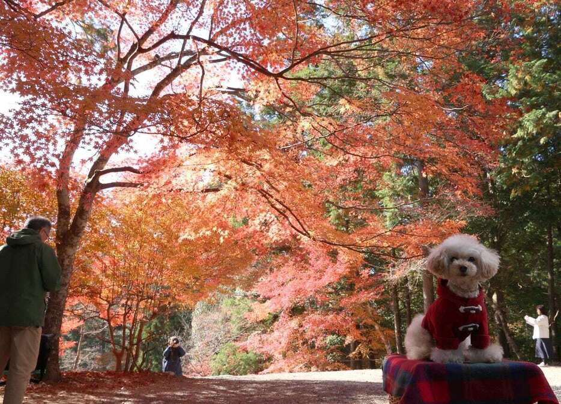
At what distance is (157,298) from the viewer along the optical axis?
1030 centimetres

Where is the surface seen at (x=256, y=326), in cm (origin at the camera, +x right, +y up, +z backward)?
(-98, -517, -1853)

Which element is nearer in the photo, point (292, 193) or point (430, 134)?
point (292, 193)

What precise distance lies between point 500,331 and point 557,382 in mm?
9018

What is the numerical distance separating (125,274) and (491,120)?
8.17 m

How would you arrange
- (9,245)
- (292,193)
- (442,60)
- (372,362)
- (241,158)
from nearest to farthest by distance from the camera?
(9,245) < (241,158) < (292,193) < (442,60) < (372,362)

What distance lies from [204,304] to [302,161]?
41.4 feet

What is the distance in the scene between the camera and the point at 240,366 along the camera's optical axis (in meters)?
17.6

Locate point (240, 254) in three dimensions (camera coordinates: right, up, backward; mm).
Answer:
(-1019, -1349, -11438)

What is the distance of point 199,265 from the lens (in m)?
10.2

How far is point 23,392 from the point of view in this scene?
345 cm

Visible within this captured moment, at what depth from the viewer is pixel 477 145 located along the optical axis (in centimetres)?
978

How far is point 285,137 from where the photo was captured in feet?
26.5

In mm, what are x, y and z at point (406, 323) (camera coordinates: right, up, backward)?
(5361, -5169, -19094)

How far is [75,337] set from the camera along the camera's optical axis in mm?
28984

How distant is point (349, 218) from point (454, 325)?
13.2 meters

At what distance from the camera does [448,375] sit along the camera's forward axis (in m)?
2.12

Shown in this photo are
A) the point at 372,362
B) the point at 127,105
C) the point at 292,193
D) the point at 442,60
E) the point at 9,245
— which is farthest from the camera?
the point at 372,362

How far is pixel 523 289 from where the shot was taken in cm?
1698

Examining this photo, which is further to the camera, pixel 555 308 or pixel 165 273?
pixel 555 308

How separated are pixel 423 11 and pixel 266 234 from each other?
5657 mm

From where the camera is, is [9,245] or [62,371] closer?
[9,245]

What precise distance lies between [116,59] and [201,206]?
3157mm
